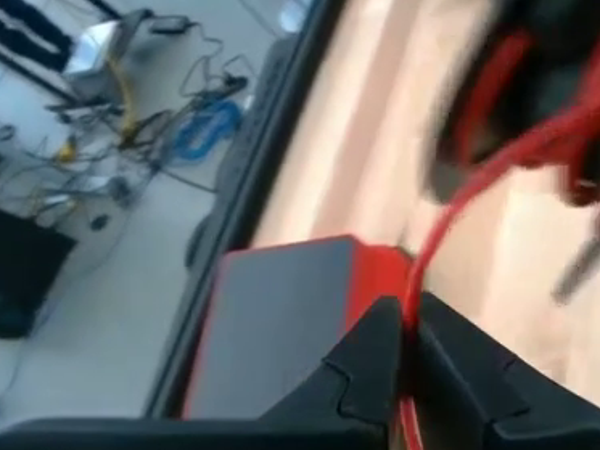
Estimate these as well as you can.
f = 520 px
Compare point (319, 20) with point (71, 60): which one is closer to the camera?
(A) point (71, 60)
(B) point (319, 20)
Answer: (B) point (319, 20)
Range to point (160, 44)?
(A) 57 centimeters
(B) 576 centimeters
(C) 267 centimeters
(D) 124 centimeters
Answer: (C) 267 centimeters
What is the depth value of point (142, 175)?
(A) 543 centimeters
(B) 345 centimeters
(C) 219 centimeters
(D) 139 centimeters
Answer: (C) 219 centimeters
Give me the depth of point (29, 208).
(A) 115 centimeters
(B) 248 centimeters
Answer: (B) 248 centimeters
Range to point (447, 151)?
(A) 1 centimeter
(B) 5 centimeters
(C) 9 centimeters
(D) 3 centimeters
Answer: (C) 9 centimeters
